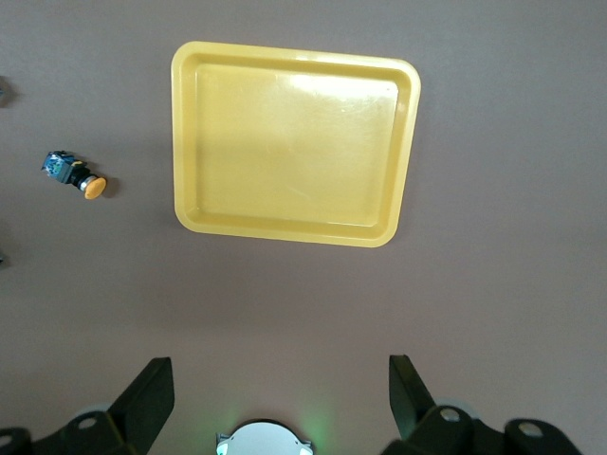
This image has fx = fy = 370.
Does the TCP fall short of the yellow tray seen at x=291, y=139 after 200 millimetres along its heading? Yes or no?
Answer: yes
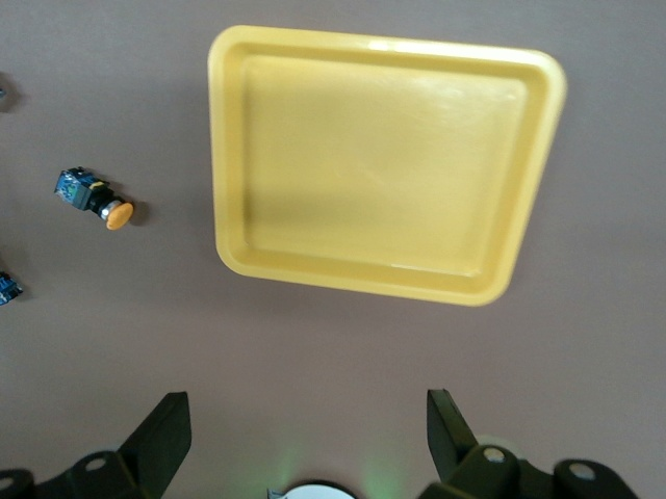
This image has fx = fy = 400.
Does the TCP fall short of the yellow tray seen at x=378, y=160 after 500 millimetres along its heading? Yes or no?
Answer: no
